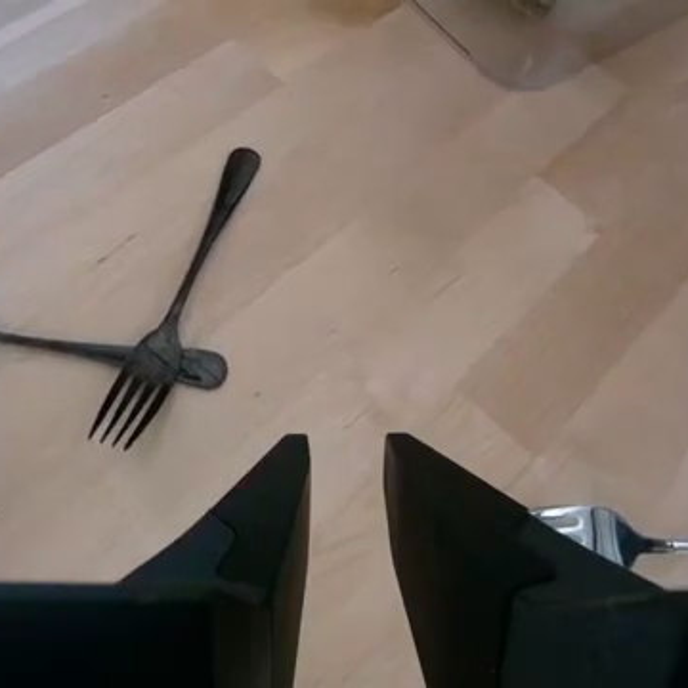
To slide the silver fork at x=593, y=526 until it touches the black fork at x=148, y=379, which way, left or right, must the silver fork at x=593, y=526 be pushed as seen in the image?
left

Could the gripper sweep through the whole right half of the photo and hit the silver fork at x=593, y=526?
yes

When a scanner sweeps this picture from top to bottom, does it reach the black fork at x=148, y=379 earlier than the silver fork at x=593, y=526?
yes

